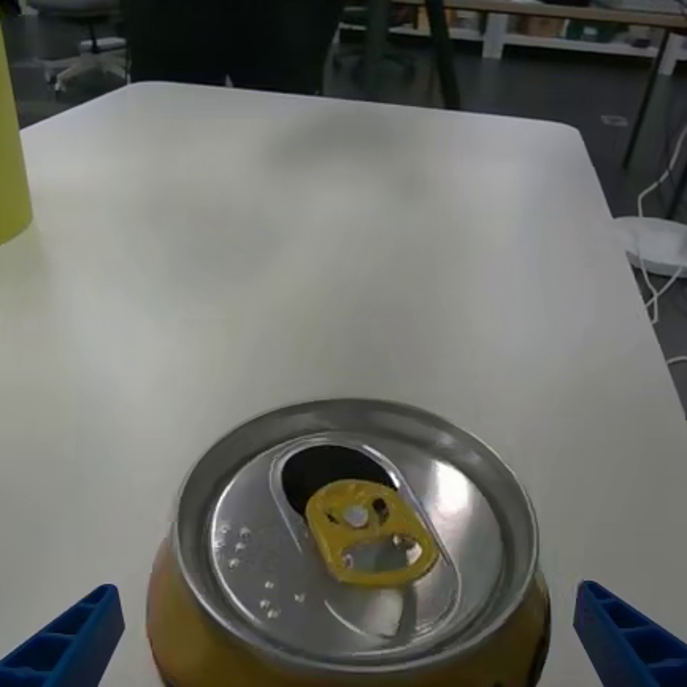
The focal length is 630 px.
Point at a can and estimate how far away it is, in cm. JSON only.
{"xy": [343, 644], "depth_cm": 8.4}
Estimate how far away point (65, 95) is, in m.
3.415
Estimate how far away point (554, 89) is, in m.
4.604
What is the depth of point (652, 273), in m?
2.246
